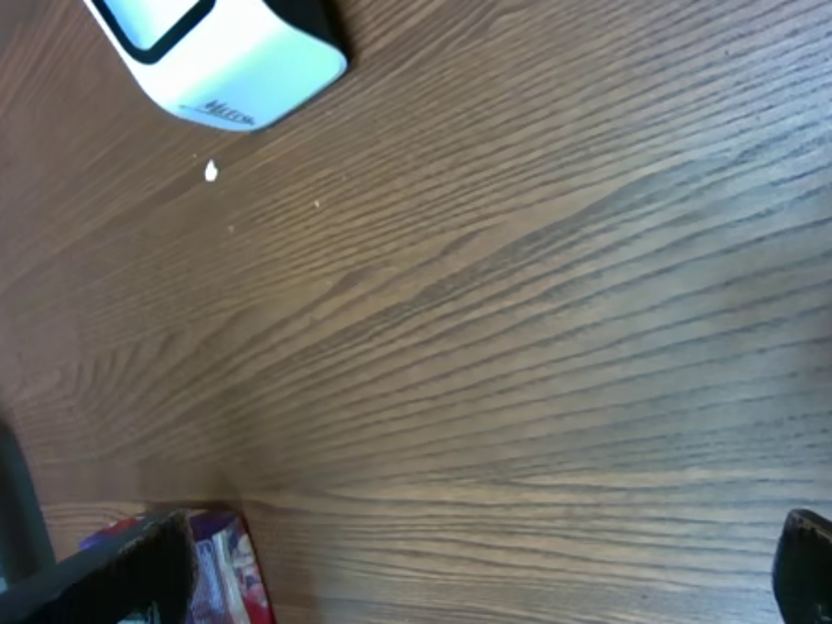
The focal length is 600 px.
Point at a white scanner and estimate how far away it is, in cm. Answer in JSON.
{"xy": [230, 52], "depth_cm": 25.9}
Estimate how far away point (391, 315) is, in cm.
31.3
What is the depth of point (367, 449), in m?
0.34
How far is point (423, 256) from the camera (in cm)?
29.6
